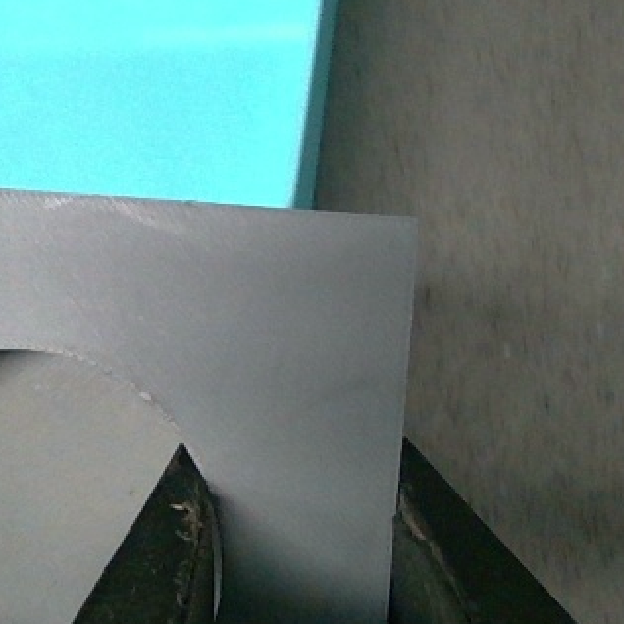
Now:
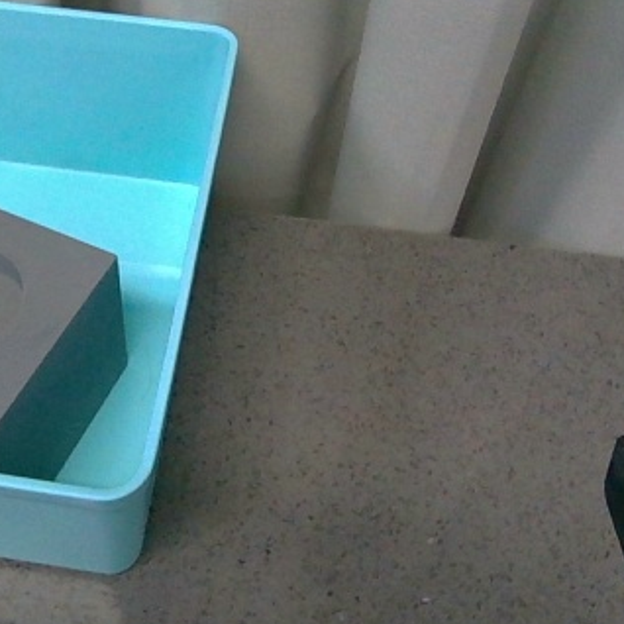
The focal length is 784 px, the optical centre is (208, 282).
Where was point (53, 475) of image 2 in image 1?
hidden
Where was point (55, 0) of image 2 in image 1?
out of view
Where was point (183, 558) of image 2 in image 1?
hidden
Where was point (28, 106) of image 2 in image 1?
out of view
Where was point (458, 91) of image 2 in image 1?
out of view
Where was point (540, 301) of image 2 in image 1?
out of view
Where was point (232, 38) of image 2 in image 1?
out of view
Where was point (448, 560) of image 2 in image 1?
out of view
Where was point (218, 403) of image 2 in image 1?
[369, 155]
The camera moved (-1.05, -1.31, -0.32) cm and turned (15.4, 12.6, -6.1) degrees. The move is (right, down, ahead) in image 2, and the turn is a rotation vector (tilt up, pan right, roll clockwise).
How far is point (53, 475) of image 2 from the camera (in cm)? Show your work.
In image 1: hidden, so can't triangulate
Estimated depth ≈ 32.3 cm
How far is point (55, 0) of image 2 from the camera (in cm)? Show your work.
In image 1: out of view, so can't triangulate
Estimated depth ≈ 38.5 cm
